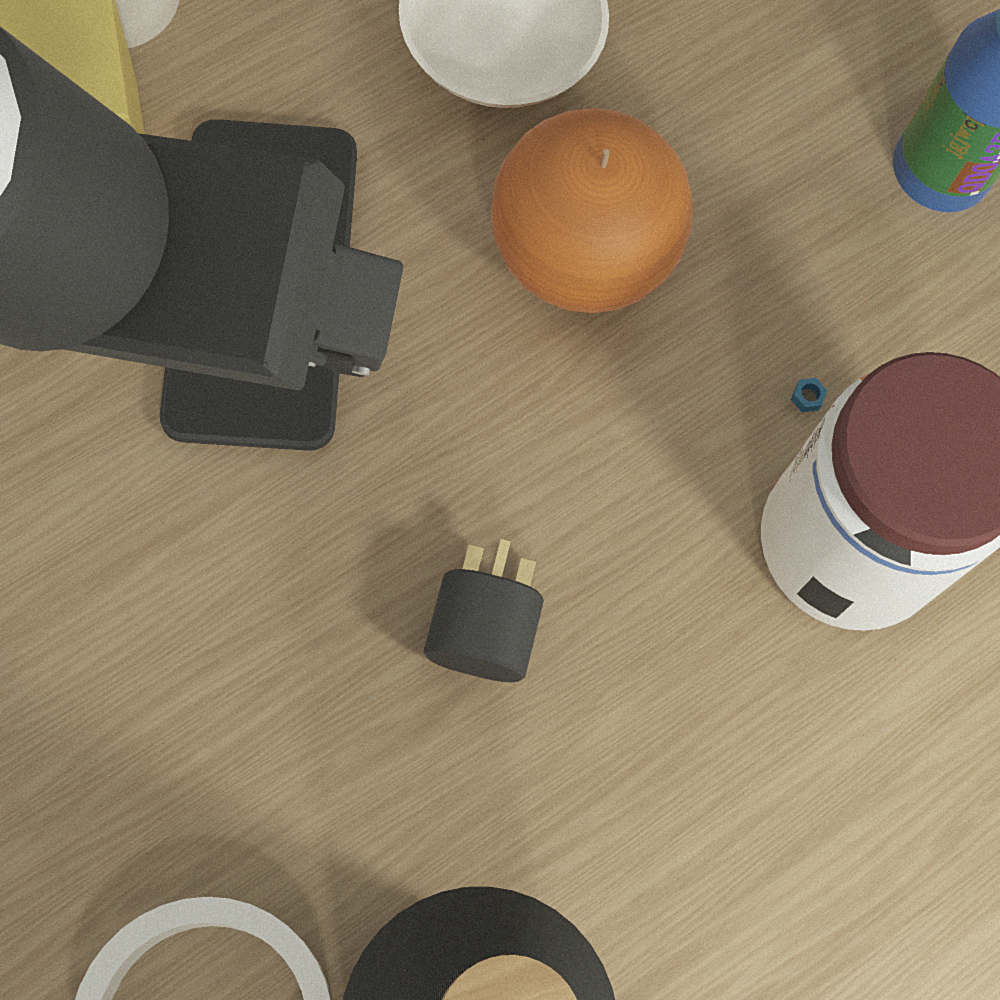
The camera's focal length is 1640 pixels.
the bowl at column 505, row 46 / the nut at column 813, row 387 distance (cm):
21.0
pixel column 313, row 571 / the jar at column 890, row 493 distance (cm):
23.7
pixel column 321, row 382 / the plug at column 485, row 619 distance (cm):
13.0
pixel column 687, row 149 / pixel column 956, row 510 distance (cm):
24.9
